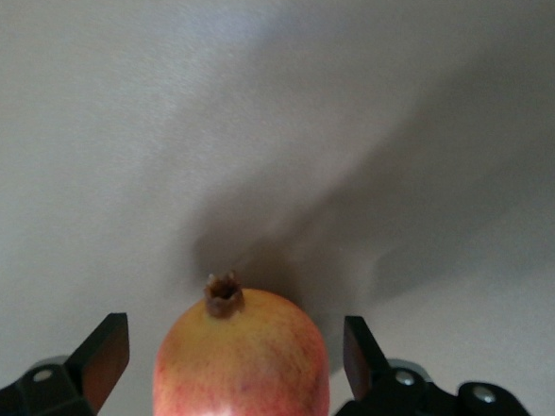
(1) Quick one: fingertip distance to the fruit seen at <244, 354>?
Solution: around 0.035 metres
